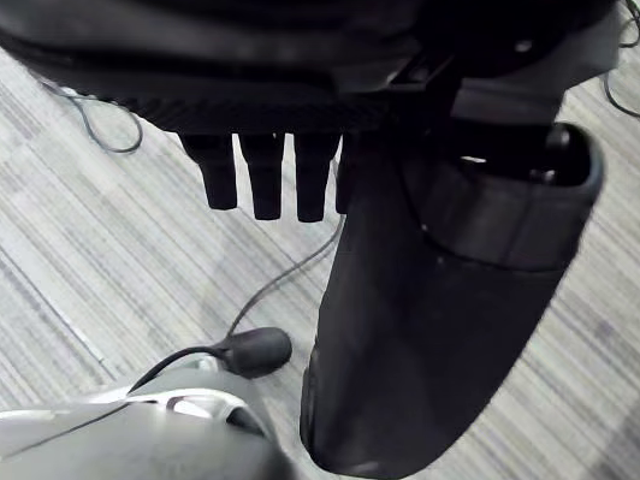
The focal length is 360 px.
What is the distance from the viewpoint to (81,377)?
56.4cm

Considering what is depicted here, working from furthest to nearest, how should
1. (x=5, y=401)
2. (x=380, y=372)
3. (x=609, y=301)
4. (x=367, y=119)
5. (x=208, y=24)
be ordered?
(x=609, y=301) → (x=5, y=401) → (x=380, y=372) → (x=367, y=119) → (x=208, y=24)

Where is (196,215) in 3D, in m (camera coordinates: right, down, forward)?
(-0.212, -0.041, 0.626)

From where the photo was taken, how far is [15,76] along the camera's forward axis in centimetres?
65.4

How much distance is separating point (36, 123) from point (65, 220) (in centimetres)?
18.7

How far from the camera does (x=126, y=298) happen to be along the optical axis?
593mm

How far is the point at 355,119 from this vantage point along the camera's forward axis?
69 millimetres

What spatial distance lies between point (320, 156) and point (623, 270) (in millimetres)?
805

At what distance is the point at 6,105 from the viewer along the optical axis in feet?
2.11

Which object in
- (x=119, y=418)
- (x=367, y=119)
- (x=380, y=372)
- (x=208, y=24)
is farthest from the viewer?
(x=119, y=418)

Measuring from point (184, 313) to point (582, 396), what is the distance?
68.8 cm

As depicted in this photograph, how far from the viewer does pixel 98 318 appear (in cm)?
58.4

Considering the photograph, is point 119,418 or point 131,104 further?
point 119,418

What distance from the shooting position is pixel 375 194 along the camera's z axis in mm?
71

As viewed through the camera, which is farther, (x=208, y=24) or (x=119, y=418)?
(x=119, y=418)

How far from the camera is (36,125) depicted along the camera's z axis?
638 mm

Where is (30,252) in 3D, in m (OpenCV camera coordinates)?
(-0.474, 0.020, 0.596)

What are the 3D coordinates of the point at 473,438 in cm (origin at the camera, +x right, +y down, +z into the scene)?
(24.6, 31.9, 58.4)

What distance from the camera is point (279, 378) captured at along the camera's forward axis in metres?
0.59

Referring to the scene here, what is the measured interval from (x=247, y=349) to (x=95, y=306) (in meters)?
0.26

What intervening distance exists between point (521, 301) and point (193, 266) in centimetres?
60.2

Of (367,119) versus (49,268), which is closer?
(367,119)

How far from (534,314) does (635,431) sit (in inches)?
31.69
